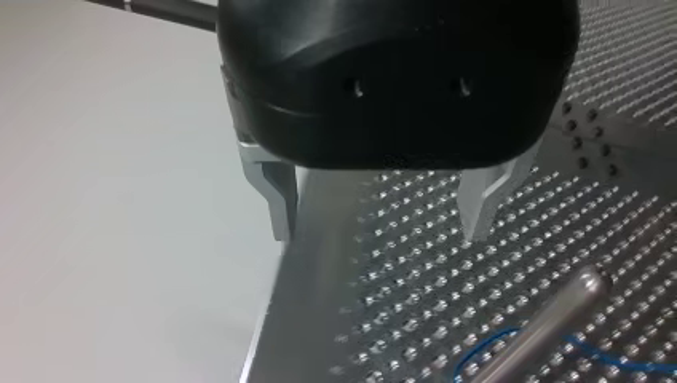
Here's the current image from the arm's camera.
### nearer the camera? the post at <550, 319> or point <130, 126>
A. the post at <550, 319> B. point <130, 126>
A

### Is point <141, 94> located more distant from the camera compared to point <621, 50>?
A. No B. Yes
A

### the depth at point <396, 324>?
A. 126 mm B. 316 mm C. 79 mm D. 199 mm
B

